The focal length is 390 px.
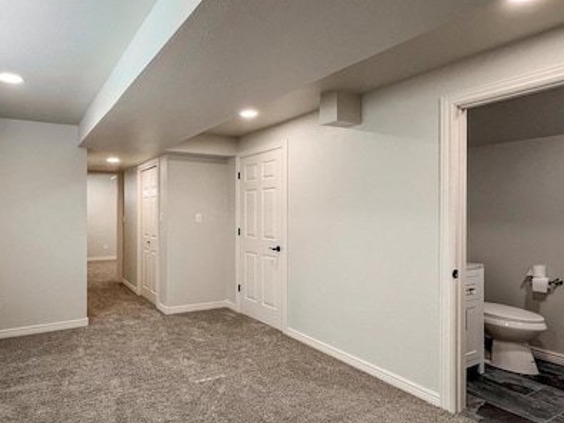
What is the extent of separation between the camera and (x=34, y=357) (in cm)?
297

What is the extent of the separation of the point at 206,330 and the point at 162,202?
171 centimetres

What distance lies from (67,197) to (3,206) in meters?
0.60

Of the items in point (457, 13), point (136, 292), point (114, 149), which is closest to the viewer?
point (457, 13)

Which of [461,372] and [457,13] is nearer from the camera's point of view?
[457,13]

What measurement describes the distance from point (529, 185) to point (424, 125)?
5.84 feet

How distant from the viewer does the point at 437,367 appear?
256 centimetres

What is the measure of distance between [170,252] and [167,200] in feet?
2.07

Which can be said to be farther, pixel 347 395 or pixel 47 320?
pixel 47 320

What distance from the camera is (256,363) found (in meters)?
3.10

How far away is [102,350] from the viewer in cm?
321

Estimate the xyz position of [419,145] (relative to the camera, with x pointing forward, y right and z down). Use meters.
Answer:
(2.76, 0.89, -0.43)

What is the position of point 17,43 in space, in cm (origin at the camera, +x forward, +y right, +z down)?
(207, -149, -94)

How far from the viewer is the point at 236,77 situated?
209cm

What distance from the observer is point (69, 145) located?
3877 mm

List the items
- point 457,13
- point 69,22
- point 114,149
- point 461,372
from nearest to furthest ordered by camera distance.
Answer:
point 457,13 < point 69,22 < point 461,372 < point 114,149

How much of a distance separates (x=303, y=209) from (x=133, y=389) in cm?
218

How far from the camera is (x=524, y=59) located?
2321 mm

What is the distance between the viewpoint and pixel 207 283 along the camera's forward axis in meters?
4.85

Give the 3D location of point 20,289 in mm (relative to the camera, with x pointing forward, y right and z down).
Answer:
(3547, -2644, 788)

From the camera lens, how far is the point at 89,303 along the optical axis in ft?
16.0

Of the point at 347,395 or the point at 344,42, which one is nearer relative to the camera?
the point at 344,42

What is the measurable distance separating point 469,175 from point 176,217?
129 inches
